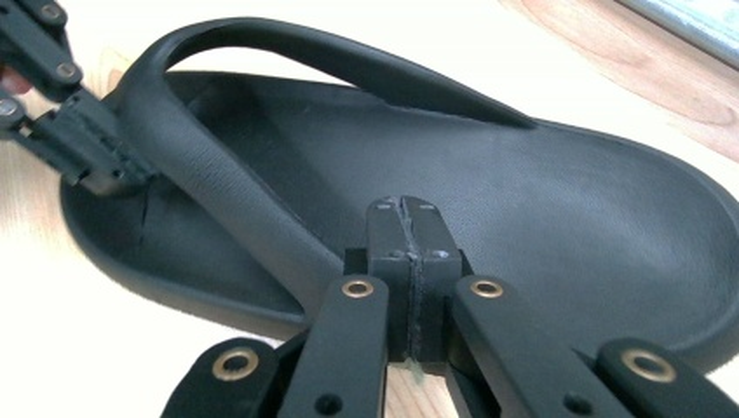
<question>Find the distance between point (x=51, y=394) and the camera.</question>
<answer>0.160 meters</answer>
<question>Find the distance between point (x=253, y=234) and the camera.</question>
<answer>0.112 meters</answer>
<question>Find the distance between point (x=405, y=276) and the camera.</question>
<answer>0.079 meters</answer>
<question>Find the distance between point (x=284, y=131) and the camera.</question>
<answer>0.193 meters</answer>
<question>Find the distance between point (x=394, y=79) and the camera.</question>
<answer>0.175 meters</answer>
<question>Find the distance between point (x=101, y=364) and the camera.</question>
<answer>0.161 meters</answer>
